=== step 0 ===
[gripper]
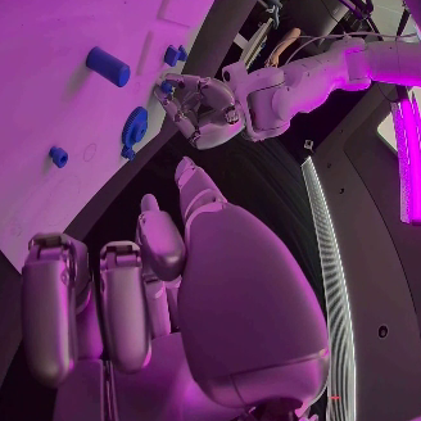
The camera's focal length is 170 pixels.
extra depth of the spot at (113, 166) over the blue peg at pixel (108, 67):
7 inches
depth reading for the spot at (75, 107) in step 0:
5 inches
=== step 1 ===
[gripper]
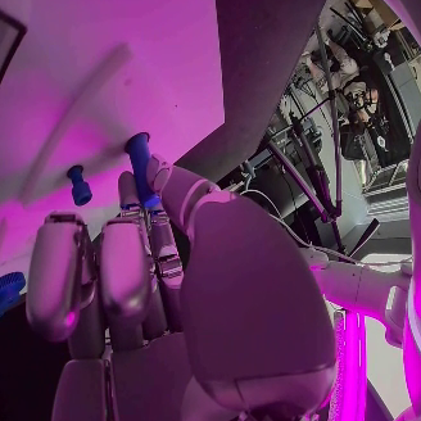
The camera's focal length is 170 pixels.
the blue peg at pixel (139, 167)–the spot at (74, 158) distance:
2 inches
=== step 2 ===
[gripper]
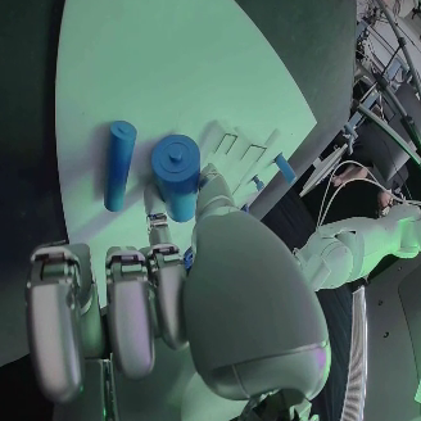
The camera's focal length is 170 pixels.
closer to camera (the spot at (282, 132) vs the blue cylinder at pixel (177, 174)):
the blue cylinder at pixel (177, 174)
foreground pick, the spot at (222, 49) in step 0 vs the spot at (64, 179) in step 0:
the spot at (64, 179) in step 0
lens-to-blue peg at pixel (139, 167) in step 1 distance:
5 inches
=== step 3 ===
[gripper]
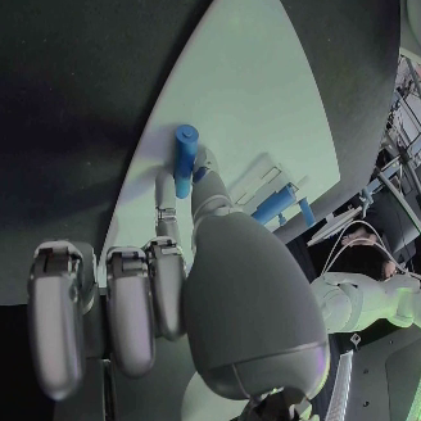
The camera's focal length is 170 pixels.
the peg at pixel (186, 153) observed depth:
4 inches
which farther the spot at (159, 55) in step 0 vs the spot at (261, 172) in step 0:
the spot at (261, 172) in step 0
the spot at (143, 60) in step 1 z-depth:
3 inches
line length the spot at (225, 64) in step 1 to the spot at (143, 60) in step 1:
3 inches
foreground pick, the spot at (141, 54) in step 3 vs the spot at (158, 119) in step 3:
the spot at (141, 54) in step 3
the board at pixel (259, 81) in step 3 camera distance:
4 inches
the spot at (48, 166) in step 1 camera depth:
3 inches
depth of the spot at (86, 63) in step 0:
4 inches
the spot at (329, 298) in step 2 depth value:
75 inches
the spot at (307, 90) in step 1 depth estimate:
87 inches
